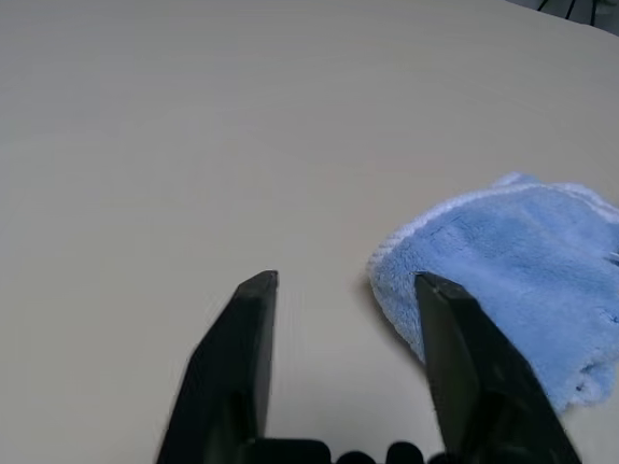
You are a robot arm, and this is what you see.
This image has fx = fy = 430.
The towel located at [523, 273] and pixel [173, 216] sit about 23.0 centimeters from each other.
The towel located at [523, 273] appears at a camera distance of 22.8 centimeters.
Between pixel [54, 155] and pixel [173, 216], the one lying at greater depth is pixel [54, 155].
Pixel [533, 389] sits 7.1 centimeters from the camera.
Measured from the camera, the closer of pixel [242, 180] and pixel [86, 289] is pixel [86, 289].
